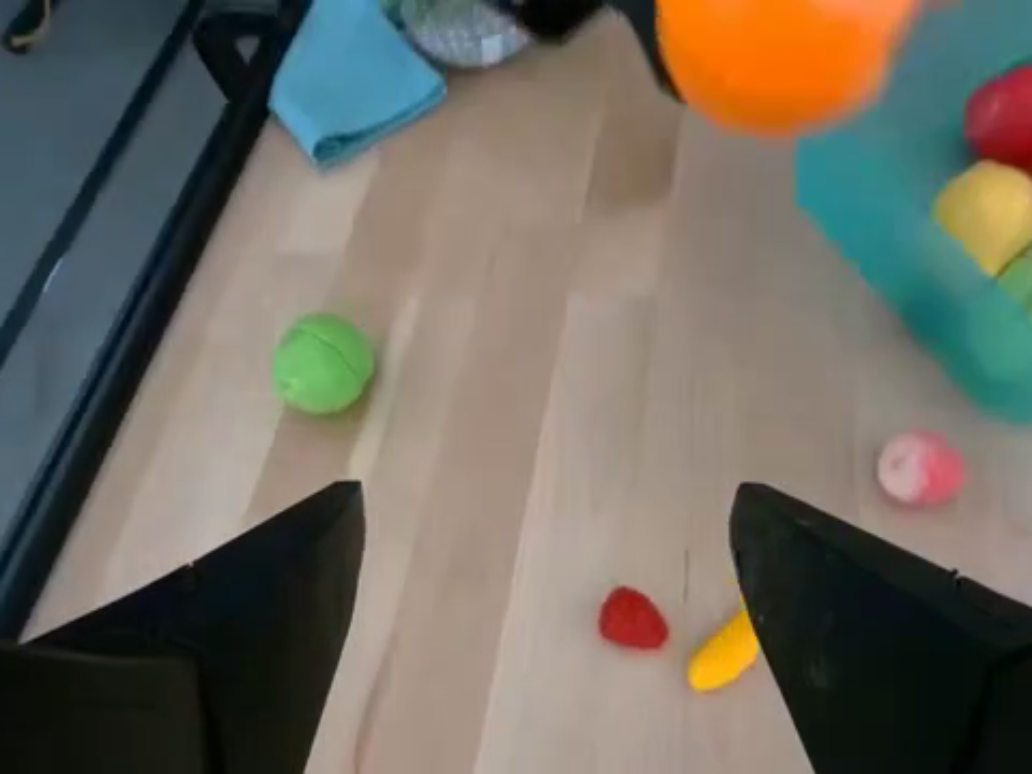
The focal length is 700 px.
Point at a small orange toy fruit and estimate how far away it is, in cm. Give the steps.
Location: (779, 63)
Edges: (667, 67), (889, 67)
Size in the image = 889 - 667 = 222 px
Actual size ~ 4.7 cm
Distance from the camera = focal length * actual size / size in the image = 700 * 4.7 / 222 = 14.8 cm
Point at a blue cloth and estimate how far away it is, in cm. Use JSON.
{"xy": [355, 87], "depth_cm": 46.7}
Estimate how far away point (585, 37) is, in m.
0.467
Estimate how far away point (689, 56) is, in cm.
15.7
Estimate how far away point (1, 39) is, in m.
2.303
